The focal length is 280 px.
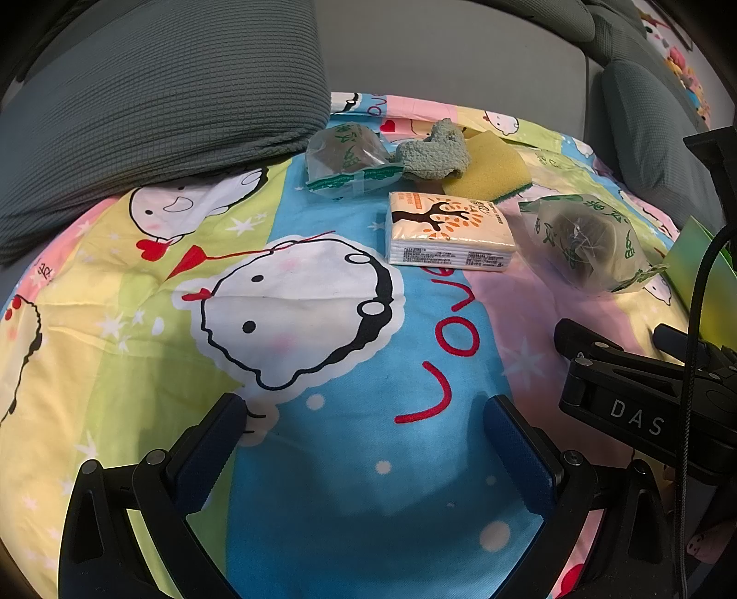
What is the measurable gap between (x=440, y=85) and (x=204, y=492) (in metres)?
0.56

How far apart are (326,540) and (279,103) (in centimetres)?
32.9

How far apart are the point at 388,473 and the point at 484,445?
0.127 feet

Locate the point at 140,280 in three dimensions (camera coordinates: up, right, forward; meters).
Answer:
(0.024, -0.155, 0.151)

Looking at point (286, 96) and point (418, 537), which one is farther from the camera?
point (286, 96)

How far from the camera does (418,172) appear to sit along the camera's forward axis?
16.7 centimetres

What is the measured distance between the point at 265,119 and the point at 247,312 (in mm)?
216

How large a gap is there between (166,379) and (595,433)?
7.99 inches

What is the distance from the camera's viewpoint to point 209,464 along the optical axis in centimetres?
7.1

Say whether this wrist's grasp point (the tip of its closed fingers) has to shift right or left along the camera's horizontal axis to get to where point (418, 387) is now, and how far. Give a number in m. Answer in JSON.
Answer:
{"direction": "right", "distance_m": 0.022}

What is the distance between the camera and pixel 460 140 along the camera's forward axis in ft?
0.54

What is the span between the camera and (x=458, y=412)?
4.10 inches

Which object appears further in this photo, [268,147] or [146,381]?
[268,147]

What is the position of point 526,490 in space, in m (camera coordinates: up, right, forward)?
(-0.052, 0.048, 0.063)

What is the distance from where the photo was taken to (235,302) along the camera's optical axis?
0.438 ft

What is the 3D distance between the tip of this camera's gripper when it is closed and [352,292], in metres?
0.05

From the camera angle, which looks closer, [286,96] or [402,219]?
[402,219]

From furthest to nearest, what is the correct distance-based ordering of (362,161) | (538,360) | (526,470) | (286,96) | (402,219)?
(286,96) → (362,161) → (402,219) → (538,360) → (526,470)

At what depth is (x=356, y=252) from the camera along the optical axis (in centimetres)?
16.3

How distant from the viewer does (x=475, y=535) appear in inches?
2.84

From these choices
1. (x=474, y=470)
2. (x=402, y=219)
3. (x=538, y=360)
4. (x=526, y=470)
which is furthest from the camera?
(x=402, y=219)

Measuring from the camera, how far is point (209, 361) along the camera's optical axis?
0.372 feet

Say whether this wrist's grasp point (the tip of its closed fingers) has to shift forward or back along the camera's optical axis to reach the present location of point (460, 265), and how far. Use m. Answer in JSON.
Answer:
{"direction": "forward", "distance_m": 0.022}

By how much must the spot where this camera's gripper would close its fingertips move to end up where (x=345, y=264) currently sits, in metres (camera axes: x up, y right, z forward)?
(0.063, -0.010, 0.023)

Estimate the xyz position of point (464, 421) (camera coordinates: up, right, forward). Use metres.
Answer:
(-0.042, 0.039, 0.102)

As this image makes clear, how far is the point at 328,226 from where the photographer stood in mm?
182

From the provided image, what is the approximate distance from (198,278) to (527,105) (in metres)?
0.60
